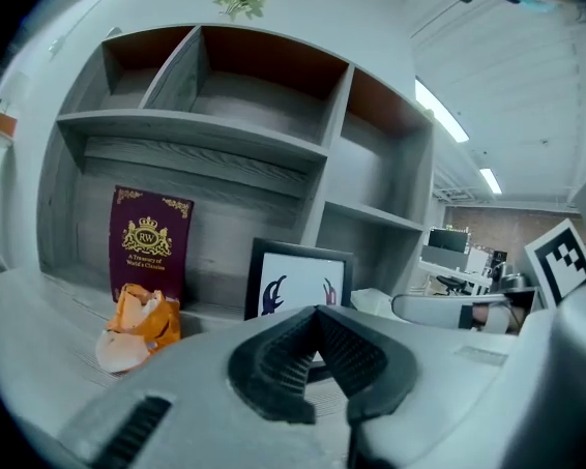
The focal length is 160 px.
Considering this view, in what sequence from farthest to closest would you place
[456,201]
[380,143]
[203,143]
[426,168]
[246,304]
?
[456,201], [380,143], [426,168], [203,143], [246,304]

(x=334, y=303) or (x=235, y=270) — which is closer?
(x=334, y=303)

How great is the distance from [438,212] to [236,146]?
19.089 feet

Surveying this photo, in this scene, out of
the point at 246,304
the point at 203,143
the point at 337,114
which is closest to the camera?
the point at 246,304

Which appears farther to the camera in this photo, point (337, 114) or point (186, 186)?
point (186, 186)

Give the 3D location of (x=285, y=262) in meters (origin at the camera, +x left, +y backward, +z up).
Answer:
(0.010, -0.197, -0.036)

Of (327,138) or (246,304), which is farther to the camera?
(327,138)

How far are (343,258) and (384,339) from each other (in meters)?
0.174

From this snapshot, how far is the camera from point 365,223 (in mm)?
387

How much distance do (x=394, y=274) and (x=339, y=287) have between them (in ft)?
0.692

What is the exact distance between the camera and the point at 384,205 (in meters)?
0.386

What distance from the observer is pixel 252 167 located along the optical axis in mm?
301

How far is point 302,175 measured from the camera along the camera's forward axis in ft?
1.058

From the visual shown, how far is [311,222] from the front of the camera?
0.225 meters

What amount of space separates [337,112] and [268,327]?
0.960 ft

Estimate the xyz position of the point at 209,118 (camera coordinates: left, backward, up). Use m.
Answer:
(0.116, -0.171, 0.154)

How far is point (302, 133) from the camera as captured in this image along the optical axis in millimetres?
323

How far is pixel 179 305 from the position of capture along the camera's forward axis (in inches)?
10.79

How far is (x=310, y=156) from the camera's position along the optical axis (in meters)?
0.226

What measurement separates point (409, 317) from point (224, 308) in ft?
1.172

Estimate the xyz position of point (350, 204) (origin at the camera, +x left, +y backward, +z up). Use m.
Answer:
(-0.088, -0.228, 0.047)

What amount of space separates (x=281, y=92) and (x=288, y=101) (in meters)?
0.031

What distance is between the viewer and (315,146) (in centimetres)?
20.4
